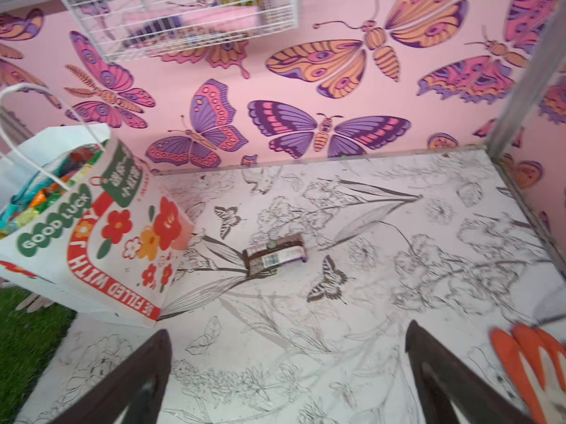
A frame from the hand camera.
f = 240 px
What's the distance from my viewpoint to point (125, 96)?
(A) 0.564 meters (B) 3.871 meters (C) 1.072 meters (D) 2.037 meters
A

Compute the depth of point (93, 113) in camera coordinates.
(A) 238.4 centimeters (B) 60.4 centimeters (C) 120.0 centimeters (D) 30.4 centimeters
B

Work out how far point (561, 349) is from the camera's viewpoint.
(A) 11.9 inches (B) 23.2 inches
A

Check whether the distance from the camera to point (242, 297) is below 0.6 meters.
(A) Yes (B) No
A

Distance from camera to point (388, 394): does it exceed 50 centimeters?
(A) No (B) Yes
A

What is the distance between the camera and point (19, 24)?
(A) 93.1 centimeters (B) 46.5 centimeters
B

